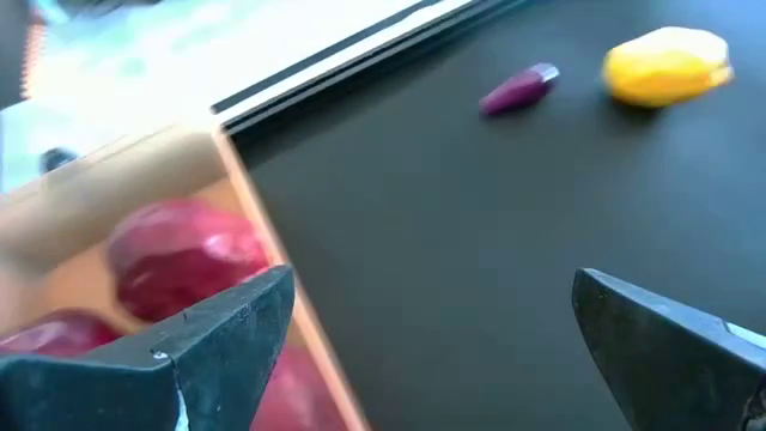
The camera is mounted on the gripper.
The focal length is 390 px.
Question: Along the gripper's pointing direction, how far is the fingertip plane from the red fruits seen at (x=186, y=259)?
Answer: 0.099 m

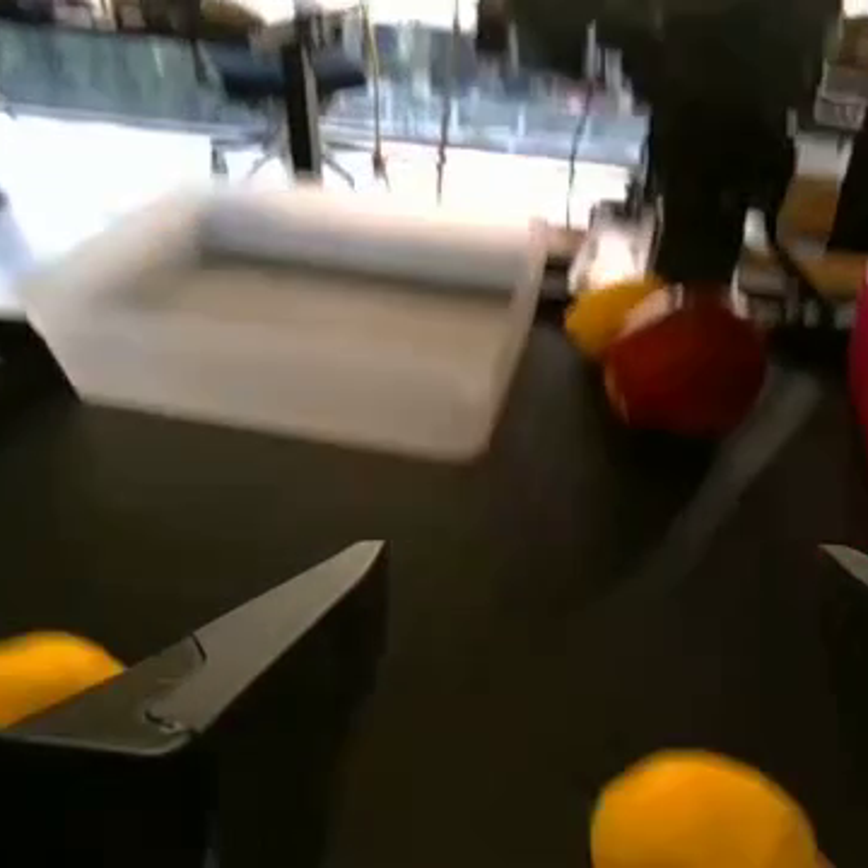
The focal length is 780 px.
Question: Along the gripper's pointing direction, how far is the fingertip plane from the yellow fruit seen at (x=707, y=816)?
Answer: 0.077 m

